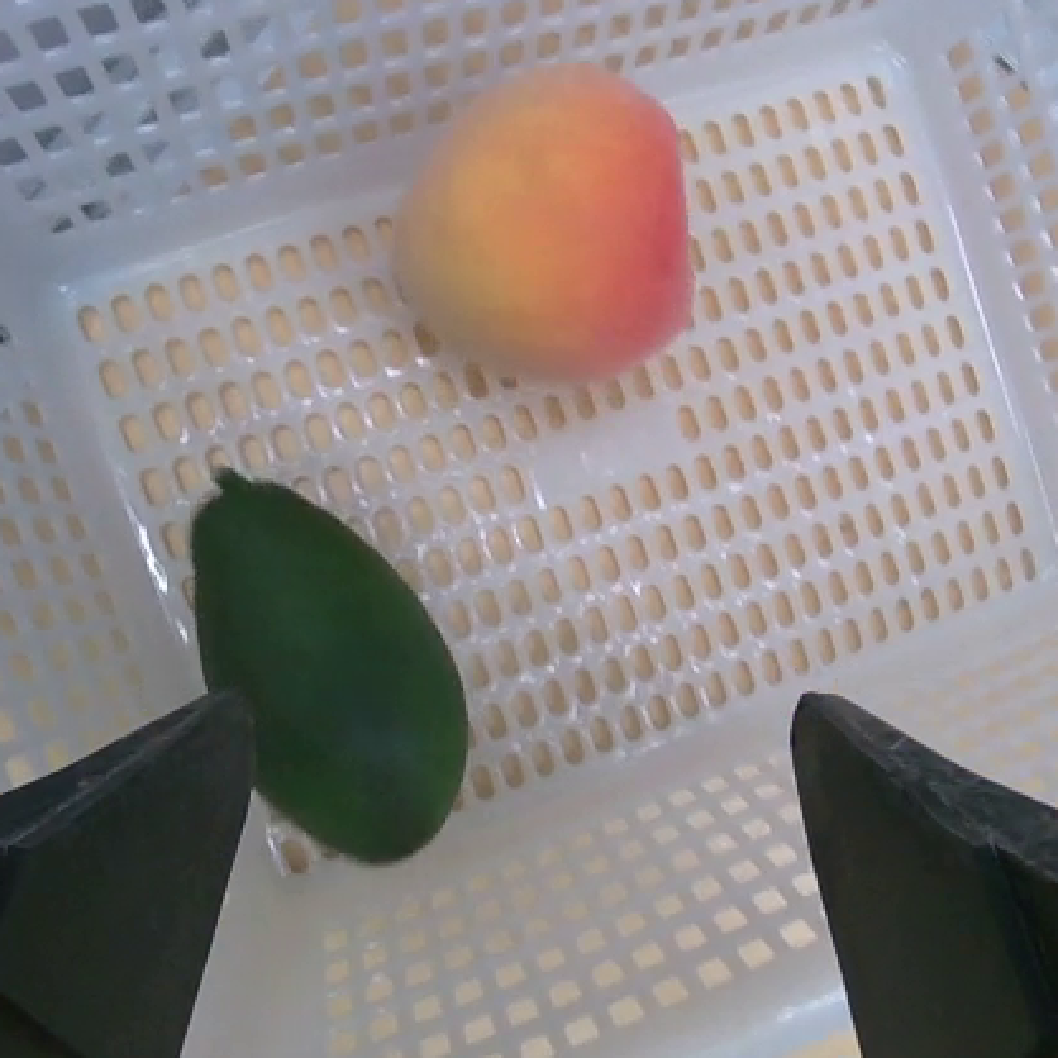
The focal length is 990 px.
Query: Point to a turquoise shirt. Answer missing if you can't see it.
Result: missing
Query: So how far away from us is the peach in this picture (centimeters)? Answer missing if you can't see it.
Result: 22.7 cm.
Query: Locate the dark green fruit with one point. Answer missing if you can't see it.
Result: (332, 672)
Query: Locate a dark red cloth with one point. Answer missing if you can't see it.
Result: missing
